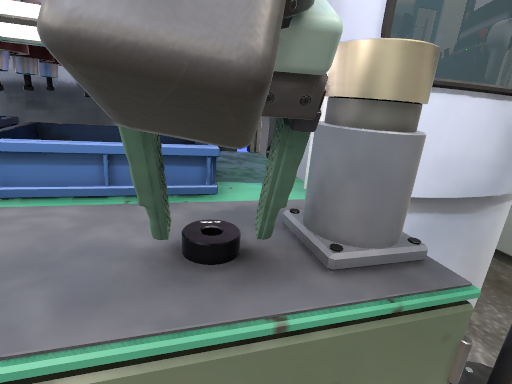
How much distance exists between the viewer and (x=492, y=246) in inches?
43.16

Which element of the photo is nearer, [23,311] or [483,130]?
[23,311]

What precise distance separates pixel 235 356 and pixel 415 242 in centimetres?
16.2

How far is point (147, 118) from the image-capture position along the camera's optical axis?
0.04 meters

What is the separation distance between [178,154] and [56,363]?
9.06 inches

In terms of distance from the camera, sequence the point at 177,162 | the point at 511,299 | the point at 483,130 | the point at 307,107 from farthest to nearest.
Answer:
the point at 511,299, the point at 483,130, the point at 177,162, the point at 307,107

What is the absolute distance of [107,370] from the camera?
14.0 cm

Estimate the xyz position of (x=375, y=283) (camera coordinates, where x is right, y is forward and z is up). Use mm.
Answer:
(81, 200, -62)

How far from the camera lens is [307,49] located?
0.10 metres

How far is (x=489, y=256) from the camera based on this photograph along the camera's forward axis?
1.12 metres

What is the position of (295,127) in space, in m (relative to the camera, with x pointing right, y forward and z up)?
(0.018, 0.138, 0.030)

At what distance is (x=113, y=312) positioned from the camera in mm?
155

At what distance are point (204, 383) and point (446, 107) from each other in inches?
31.84

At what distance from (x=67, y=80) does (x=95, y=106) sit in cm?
6.4

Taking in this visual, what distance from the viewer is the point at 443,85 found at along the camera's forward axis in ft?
2.27

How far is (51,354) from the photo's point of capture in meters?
0.13

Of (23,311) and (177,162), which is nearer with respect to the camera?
(23,311)

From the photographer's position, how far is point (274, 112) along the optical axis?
0.12 meters

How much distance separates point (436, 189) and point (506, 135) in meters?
0.25

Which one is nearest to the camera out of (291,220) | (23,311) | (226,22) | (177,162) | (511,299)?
(226,22)

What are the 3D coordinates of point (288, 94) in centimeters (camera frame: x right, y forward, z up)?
(1.3, 11.6, 3.8)

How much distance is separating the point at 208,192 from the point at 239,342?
21.1 cm

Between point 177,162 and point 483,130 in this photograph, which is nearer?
point 177,162
